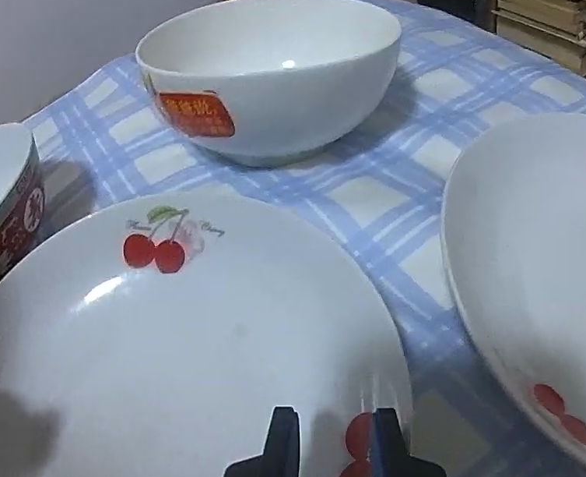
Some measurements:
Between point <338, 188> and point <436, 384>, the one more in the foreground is point <436, 384>.
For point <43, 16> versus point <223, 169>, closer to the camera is point <223, 169>.
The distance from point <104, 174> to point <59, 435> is 14.9 cm.
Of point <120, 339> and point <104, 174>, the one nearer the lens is point <120, 339>.
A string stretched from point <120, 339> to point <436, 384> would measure 12.5 cm.
